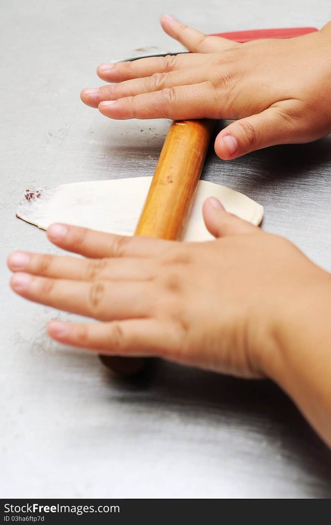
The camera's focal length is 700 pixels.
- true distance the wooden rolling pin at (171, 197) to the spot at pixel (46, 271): 9.7 cm
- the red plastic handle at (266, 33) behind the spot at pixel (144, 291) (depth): 18.3 cm
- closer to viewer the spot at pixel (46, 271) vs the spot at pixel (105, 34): the spot at pixel (46, 271)
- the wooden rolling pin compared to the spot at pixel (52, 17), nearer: the wooden rolling pin
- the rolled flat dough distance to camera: 48.4 cm
